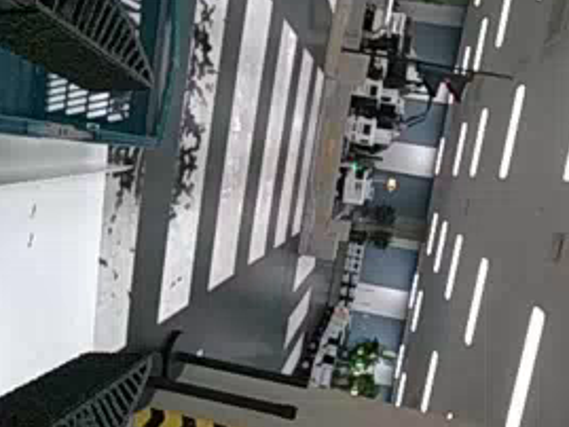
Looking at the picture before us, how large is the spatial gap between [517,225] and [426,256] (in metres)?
7.62

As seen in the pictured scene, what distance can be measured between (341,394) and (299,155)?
124.22 inches

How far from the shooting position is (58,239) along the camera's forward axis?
24.93 inches

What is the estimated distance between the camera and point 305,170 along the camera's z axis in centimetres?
615.9

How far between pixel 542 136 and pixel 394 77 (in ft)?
17.24

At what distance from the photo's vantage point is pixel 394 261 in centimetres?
1386.8

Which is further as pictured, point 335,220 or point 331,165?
point 335,220

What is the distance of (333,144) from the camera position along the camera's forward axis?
278.29 inches

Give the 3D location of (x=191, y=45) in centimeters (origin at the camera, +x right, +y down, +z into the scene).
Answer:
(-48.1, -88.1, 246.1)

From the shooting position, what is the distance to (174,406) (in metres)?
2.66

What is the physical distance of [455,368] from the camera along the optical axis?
657.9 centimetres

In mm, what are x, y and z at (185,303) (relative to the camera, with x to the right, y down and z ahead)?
(-633, 582, 3013)

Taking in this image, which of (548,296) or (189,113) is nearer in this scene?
(189,113)

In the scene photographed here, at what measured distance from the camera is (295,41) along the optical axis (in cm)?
449.2

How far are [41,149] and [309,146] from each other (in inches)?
225.14

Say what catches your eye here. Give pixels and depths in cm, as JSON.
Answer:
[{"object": "crate", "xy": [56, 130], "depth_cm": 38.0}]

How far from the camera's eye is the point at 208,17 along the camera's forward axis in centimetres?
256.4

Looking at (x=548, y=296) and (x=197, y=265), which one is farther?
(x=548, y=296)
